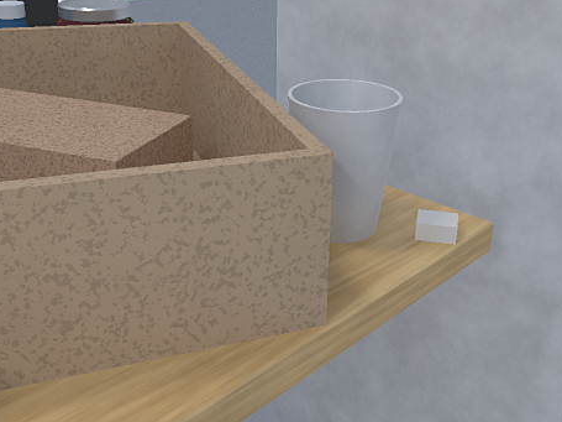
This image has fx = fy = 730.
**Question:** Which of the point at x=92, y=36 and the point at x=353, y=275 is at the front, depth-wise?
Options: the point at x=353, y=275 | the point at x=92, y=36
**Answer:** the point at x=353, y=275

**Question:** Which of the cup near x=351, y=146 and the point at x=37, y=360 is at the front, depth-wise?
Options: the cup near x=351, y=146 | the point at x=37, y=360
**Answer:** the point at x=37, y=360

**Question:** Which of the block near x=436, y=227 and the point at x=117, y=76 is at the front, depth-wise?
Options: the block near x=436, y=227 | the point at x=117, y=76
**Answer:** the block near x=436, y=227

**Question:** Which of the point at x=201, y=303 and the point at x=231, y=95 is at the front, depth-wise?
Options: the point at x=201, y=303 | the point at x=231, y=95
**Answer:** the point at x=201, y=303

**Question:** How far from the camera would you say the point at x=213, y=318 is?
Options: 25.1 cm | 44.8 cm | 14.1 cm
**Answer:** 44.8 cm

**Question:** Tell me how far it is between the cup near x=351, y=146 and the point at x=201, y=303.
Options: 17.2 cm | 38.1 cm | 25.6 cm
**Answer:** 17.2 cm

